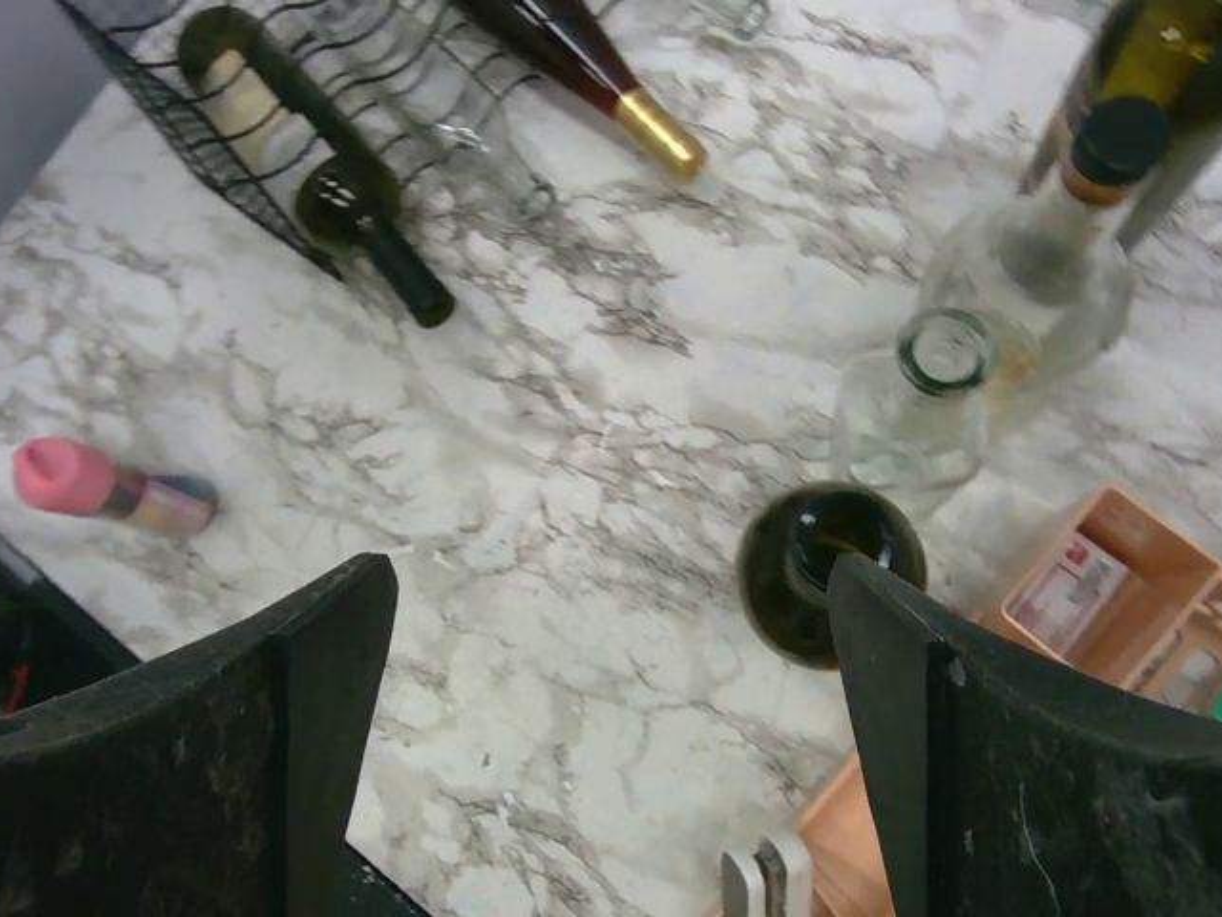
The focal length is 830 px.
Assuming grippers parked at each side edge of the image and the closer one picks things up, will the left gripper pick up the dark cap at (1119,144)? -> no
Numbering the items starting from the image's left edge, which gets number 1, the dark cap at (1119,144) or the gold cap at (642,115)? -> the gold cap
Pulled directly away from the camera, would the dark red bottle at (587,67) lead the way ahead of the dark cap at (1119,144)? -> yes
